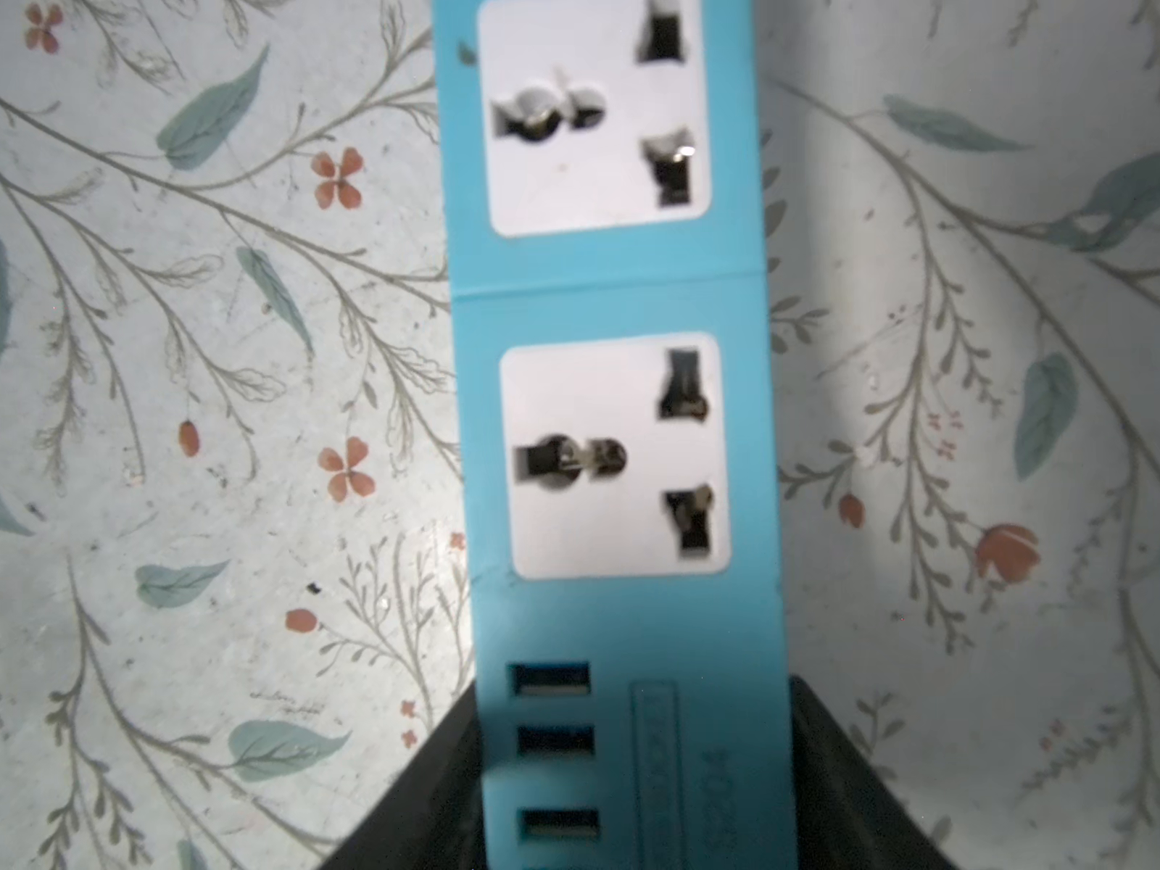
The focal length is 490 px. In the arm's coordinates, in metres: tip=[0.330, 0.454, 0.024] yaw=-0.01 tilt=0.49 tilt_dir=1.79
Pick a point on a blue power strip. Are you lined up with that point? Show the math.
Blue power strip: pixel (635, 723)
Going straight down, the gripper lands at: (636, 702)
Offset right in the image ≈ 0.002 m
Offset up in the image ≈ 0.007 m, ignoring height (the point only appears below the landing spot because of the viewpoint)
Image right, in the arm's axes = (cos(yaw), sin(yaw)) = (cos(-0.01), sin(-0.01)) = (1.000, -0.010)
Image up, in the arm's axes = (-sin(yaw), cos(yaw)) = (0.010, 1.000)
Move = offset right × image right + offset up × image up = 0.002 × (1.000, -0.010) + 0.007 × (0.010, 1.000) = (0.002, 0.007) m
New position = tip + move = (0.330, 0.454) + (0.002, 0.007) = (0.332, 0.461) m
Distance to move = √(0.002² + 0.007²) = 0.007 m
Lined up (within 0.02 m)? 0.007 < 0.02, so yes
